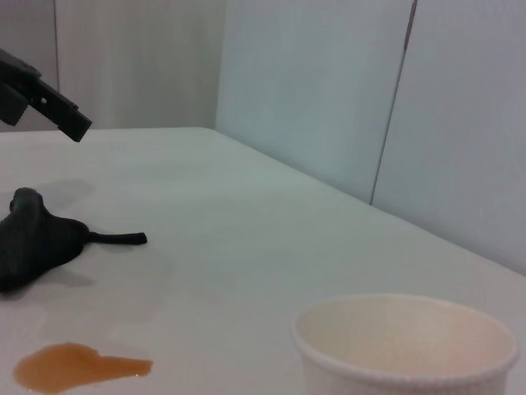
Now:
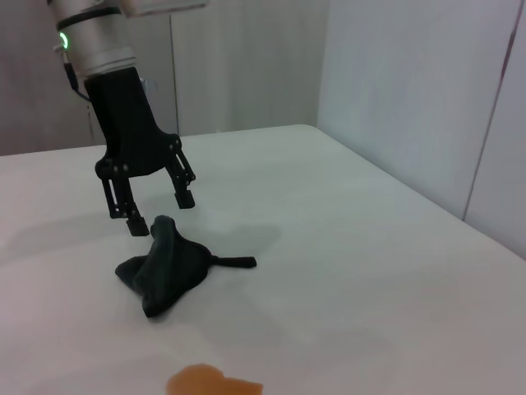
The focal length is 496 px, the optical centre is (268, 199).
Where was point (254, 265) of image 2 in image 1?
[144, 242]
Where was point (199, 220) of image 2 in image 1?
[76, 205]
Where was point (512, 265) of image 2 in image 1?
[423, 240]
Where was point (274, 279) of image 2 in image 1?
[167, 255]
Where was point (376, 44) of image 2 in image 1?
[274, 36]
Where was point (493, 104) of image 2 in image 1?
[395, 80]
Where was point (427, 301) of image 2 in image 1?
[343, 271]
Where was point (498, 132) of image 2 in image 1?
[401, 107]
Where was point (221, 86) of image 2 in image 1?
[111, 110]
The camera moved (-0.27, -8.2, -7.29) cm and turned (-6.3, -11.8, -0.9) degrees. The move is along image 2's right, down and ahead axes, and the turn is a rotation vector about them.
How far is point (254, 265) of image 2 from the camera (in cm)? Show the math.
Match in image 1: (144, 242)
Lens distortion: small
Without the rotation = (144, 242) rotated by (6.3, 11.8, 0.9) degrees = (249, 186)
Shift in y = 186 − 265 = -79 px
Pixels from centre = 186 − 199 = -13 px
Depth = (focal length × move down − pixels from centre × move ahead) ÷ shift = (496 × (-8.2) − (-13) × (-7.29)) ÷ (-79) = (-4067.2 − 94.77) ÷ (-79) = -4161.97 ÷ (-79) = 52.7 cm
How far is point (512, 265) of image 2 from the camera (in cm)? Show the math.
Match in image 1: (423, 240)
Lens distortion: small
Without the rotation = (423, 240) rotated by (6.3, 11.8, 0.9) degrees = (544, 190)
Shift in y = 190 − 265 = -75 px
Pixels from centre = 190 − 199 = -9 px
Depth = (focal length × move down − pixels from centre × move ahead) ÷ shift = (496 × (-8.2) − (-9) × (-7.29)) ÷ (-75) = (-4067.2 − 65.61) ÷ (-75) = -4132.81 ÷ (-75) = 55.1 cm
